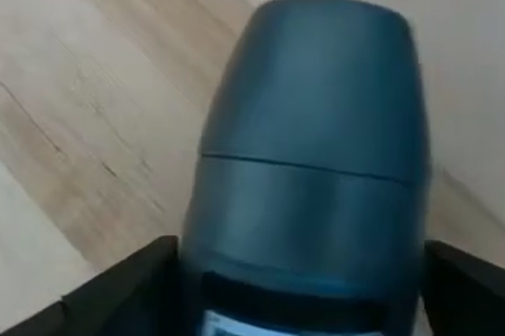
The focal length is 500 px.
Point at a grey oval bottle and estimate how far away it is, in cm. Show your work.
Position in the image: (307, 183)
Edges: (185, 216), (423, 232)
Span in pixels = √((423 − 185)² + (232 − 216)²) = 239 px
Real span ≈ 4.3 cm
Distance from the camera = focal length × real span ÷ span in pixels = 500 × 4.3 ÷ 239 = 9.0 cm
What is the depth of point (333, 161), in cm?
8.3
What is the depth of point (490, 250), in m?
0.122
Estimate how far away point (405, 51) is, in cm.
9.4
